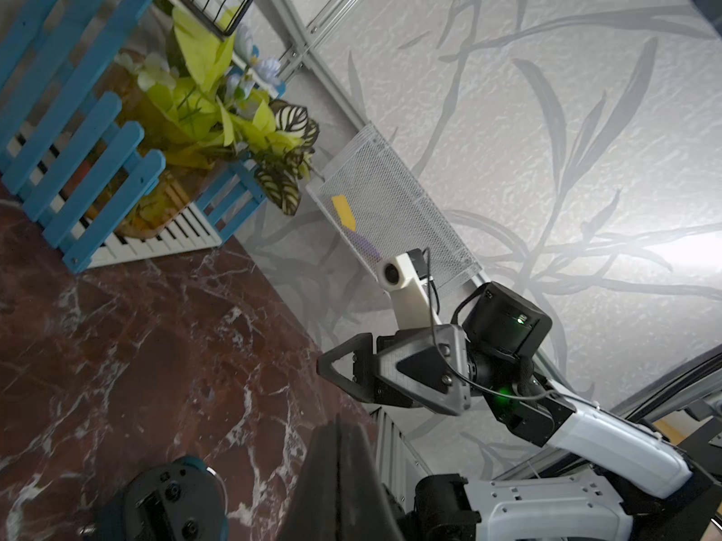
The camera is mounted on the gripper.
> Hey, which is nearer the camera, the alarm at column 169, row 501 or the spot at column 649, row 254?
the alarm at column 169, row 501
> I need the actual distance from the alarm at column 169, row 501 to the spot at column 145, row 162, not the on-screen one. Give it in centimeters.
around 28.6 centimeters
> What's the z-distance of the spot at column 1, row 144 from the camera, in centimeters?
around 30.6 centimeters
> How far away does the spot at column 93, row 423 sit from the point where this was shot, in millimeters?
around 256 millimeters
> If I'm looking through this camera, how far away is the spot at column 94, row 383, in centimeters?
around 27.3 centimeters
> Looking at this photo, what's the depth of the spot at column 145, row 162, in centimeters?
around 29.0 centimeters
